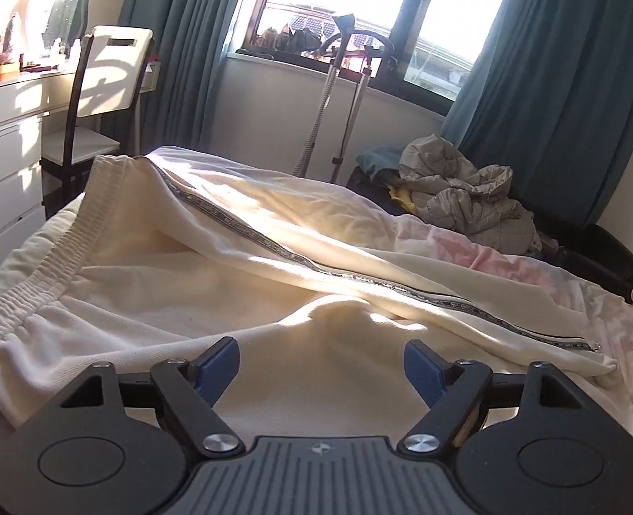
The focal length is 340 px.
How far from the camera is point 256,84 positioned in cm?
159.7

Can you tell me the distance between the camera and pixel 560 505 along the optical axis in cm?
3.4

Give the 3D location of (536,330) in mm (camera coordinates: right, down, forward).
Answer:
(389, 128, 502)

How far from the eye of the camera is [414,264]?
20.08 inches

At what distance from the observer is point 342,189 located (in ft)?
2.151

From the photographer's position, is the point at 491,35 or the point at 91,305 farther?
the point at 491,35

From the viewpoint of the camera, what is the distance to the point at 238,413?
0.809ft

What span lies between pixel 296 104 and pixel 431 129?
708 millimetres

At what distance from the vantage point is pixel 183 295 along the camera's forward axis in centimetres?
32.4

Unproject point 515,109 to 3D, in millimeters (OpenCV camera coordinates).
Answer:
(1026, -768, 1431)

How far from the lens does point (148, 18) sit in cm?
133.7

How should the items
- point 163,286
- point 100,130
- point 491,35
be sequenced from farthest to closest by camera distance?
point 100,130 → point 491,35 → point 163,286

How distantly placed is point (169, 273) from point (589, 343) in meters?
0.790

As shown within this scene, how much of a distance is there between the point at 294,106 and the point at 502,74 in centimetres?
108.6

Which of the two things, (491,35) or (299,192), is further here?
(491,35)

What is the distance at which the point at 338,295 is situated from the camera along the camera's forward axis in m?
0.350

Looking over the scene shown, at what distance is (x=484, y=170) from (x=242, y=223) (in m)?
1.321

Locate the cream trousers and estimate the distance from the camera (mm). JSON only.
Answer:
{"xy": [279, 249], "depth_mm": 404}
